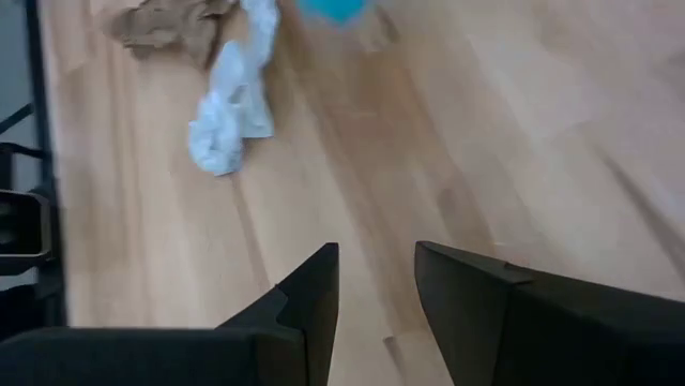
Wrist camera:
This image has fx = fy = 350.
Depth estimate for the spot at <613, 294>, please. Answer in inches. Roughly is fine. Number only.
2
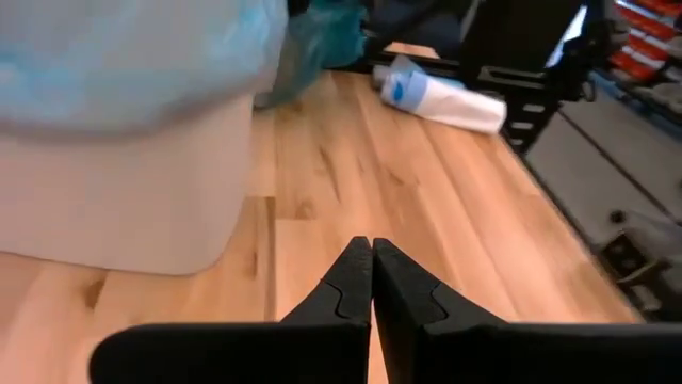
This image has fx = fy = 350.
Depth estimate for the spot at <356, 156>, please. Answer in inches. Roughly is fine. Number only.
18
